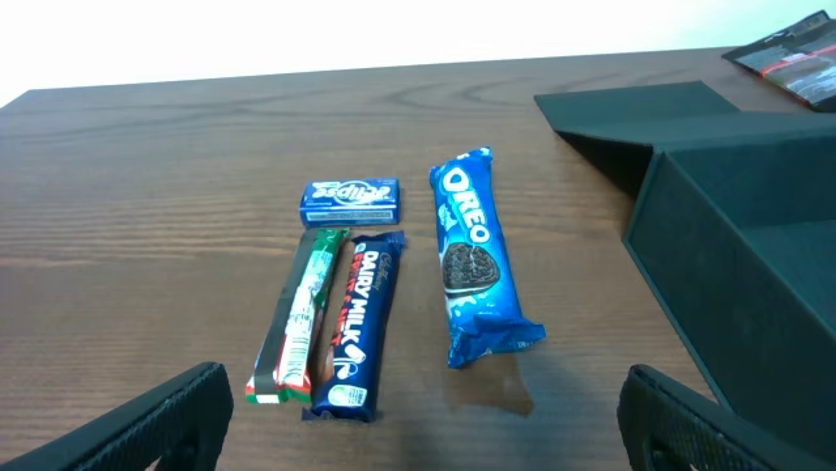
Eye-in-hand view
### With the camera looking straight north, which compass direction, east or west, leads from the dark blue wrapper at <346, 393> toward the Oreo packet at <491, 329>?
East.

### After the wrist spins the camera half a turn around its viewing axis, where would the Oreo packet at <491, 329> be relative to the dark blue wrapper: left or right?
Left.

